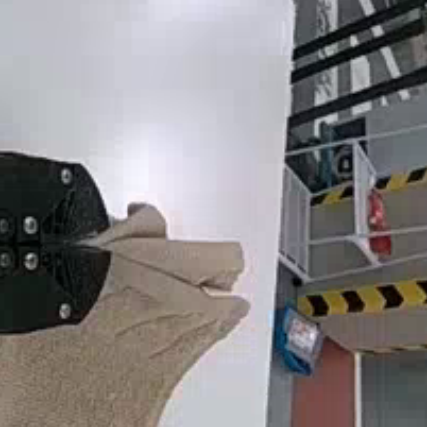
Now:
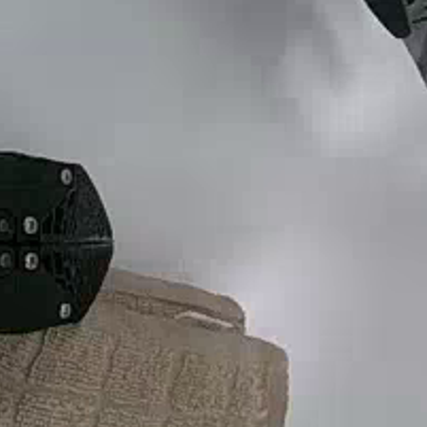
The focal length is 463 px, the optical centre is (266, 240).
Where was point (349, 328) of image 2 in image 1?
[190, 111]
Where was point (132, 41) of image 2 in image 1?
out of view
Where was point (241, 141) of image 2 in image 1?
out of view
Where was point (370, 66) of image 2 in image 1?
out of view
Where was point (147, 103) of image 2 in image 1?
out of view
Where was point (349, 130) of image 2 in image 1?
out of view
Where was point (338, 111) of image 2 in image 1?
out of view
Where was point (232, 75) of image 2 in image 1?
out of view
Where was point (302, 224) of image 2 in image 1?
[134, 19]
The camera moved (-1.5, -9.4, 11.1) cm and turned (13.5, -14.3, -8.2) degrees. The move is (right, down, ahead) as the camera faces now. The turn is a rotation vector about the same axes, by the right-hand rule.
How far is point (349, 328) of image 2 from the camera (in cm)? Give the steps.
Match in image 1: (190, 111)
Lens distortion: small
With the camera's turn undone = (190, 111) rotated by (-13.5, 14.3, 8.2) degrees = (318, 223)
Shift in y = 223 − 328 = -105 px
Pixels from centre = 223 − 240 = -17 px
Depth = (focal length × move down − pixels from centre × move ahead) / shift = (463 × (-9.4) − (-17) × 11.1) / (-105) = (-4352.2 − (-188.7)) / (-105) = -4163.5 / (-105) = 39.7 cm
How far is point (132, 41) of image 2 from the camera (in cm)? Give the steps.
Match in image 1: out of view, so can't triangulate
Depth by eye ≈ 27.6 cm
